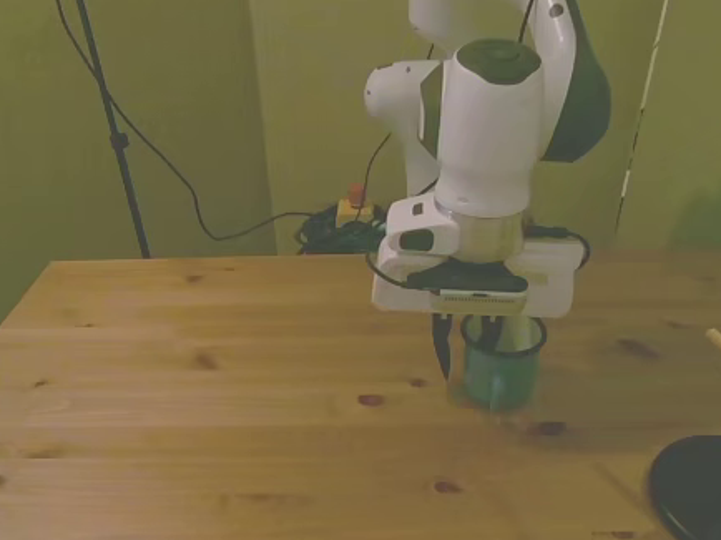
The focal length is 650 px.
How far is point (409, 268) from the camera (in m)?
0.635
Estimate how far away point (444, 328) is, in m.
0.678
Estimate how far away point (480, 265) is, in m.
0.608
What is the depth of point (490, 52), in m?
0.525
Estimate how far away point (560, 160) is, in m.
0.634
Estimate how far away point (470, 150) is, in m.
0.535
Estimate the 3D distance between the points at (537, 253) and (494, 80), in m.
0.177
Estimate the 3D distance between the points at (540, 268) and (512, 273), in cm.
2.6
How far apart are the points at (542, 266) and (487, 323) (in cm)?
8.6
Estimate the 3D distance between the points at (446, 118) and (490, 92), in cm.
4.8
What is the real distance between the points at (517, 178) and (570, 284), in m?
0.135
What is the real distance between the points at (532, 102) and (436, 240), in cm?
14.3
